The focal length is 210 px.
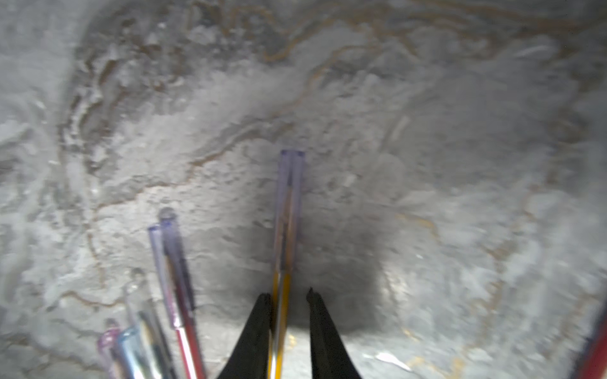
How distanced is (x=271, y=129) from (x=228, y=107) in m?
0.020

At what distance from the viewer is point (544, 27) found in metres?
0.074

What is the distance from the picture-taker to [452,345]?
0.094m

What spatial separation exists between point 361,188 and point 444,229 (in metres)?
0.035

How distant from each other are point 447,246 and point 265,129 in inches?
3.36

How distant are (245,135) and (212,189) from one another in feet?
0.088

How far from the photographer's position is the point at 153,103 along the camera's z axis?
0.297ft

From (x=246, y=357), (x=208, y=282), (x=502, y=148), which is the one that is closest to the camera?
(x=246, y=357)

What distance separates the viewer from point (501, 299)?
0.294 feet

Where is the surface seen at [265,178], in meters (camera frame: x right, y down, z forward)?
(-0.017, -0.005, 0.091)

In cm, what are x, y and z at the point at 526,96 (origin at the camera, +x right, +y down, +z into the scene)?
(7.8, -3.0, 7.8)

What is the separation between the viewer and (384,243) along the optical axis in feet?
0.297

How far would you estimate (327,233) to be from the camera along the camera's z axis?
92mm

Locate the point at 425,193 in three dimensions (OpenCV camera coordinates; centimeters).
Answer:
(4.7, 0.1, 8.6)

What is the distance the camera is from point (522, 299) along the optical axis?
0.089 metres

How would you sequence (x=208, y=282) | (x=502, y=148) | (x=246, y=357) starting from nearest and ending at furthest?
(x=246, y=357), (x=502, y=148), (x=208, y=282)

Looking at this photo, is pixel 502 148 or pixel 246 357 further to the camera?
pixel 502 148

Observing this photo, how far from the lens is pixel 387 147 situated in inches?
3.33

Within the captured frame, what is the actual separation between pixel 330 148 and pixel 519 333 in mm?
102

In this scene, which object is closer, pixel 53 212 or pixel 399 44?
pixel 399 44

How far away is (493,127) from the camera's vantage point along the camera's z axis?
80 mm

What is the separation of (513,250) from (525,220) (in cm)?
1.1

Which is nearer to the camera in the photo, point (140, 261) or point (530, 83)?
point (530, 83)
